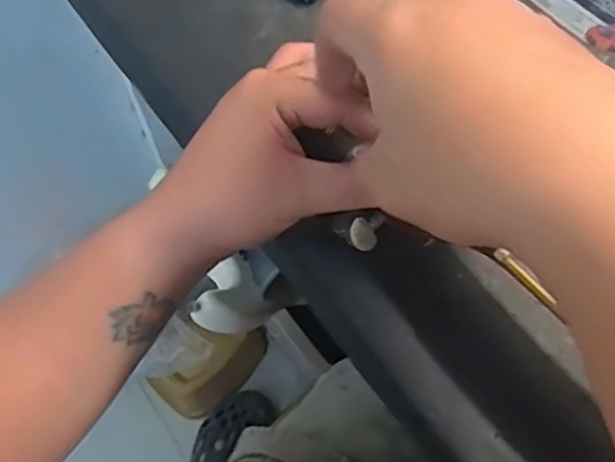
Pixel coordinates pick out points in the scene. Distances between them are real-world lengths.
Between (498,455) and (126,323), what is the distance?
205 mm

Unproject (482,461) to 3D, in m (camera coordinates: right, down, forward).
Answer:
(0.091, 0.121, 0.342)

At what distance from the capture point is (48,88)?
819mm

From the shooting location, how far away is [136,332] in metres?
0.347

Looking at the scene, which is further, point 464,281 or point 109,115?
point 109,115

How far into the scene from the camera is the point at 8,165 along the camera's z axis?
0.872m

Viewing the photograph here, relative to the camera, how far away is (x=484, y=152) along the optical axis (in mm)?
200

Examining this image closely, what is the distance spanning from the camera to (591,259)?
0.183 meters

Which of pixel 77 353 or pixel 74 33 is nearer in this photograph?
pixel 77 353

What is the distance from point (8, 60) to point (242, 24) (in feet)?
1.342

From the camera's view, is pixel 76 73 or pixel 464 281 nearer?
pixel 464 281

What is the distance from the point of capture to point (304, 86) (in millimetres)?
329

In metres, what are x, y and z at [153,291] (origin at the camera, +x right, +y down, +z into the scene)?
(-0.080, 0.031, 0.337)

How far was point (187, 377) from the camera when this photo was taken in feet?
3.306

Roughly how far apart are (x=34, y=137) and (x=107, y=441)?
20.09 inches

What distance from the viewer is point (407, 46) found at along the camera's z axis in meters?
0.223

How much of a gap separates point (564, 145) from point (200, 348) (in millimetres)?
838

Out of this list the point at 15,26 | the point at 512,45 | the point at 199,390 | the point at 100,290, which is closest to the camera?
the point at 512,45

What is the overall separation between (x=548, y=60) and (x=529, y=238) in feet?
0.196

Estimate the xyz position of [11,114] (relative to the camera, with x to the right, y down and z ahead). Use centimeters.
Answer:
(-37.5, -14.8, 81.9)

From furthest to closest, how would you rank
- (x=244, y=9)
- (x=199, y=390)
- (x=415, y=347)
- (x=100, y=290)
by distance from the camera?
(x=199, y=390)
(x=244, y=9)
(x=415, y=347)
(x=100, y=290)

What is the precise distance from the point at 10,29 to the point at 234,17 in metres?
0.372

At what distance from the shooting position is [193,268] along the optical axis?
34.2 cm
